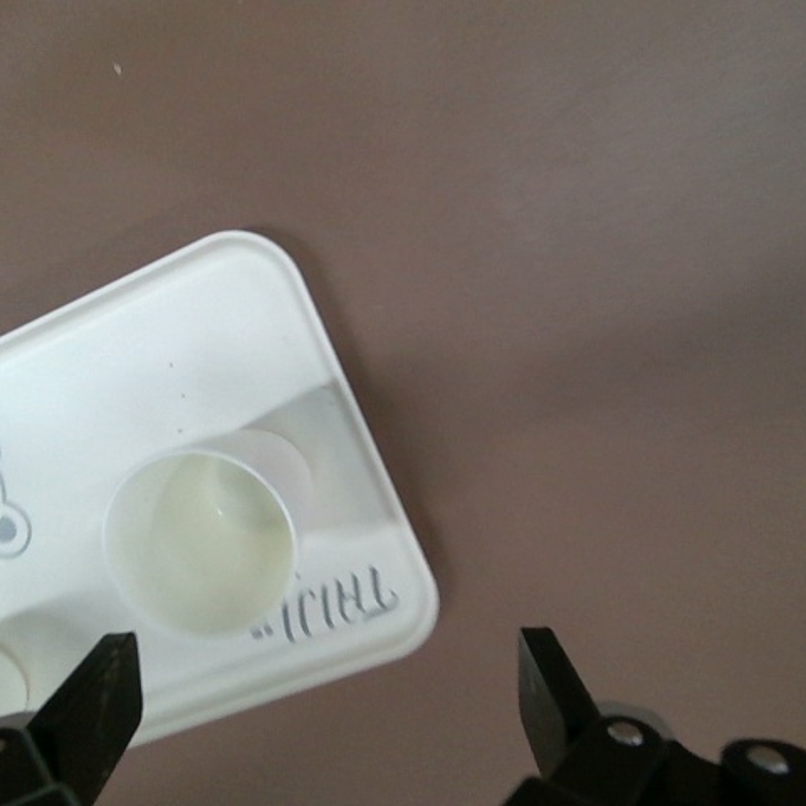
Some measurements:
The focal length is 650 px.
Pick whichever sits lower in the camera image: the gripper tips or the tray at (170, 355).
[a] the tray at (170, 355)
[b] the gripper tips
[b]
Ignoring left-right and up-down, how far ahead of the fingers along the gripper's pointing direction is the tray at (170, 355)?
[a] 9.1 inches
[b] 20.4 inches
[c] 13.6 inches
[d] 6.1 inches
[d]
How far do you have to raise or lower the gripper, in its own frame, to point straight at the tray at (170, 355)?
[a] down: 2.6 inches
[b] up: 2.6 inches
[b]
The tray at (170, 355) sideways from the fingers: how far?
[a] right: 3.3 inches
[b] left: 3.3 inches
[b]
